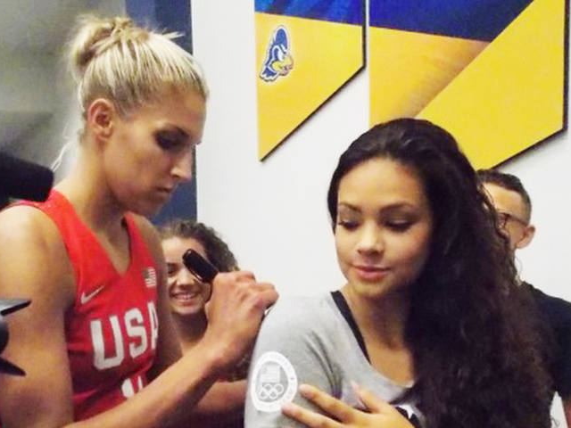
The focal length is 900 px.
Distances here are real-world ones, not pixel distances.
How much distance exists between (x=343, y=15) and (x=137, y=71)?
1423 mm

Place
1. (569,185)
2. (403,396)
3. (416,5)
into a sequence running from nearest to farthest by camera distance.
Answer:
(403,396) < (569,185) < (416,5)

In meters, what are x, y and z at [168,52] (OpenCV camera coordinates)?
(-0.15, -0.21, 1.17)

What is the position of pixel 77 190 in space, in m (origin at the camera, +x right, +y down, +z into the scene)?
(-0.26, -0.03, 1.13)

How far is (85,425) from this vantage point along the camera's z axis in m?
1.02

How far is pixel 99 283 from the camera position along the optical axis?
1.08 meters

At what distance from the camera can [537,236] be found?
6.25ft

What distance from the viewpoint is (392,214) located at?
1065 millimetres

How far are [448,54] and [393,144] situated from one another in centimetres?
109

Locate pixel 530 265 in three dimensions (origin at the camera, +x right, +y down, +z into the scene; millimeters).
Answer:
(527, 110, 1934)

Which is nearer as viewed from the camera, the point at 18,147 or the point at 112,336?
the point at 112,336

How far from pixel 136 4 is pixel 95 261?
101 inches

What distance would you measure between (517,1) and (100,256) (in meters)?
1.23

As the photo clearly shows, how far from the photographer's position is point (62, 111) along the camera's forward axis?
4.86 m

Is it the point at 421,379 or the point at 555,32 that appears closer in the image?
the point at 421,379

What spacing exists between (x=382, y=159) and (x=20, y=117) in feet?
14.7

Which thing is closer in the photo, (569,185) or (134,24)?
(134,24)

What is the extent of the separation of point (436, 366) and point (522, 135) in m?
0.98

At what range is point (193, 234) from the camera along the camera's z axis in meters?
2.04

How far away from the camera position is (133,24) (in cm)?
127

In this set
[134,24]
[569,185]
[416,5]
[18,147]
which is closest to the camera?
[134,24]

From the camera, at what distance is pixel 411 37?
223 centimetres

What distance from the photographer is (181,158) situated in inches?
45.2
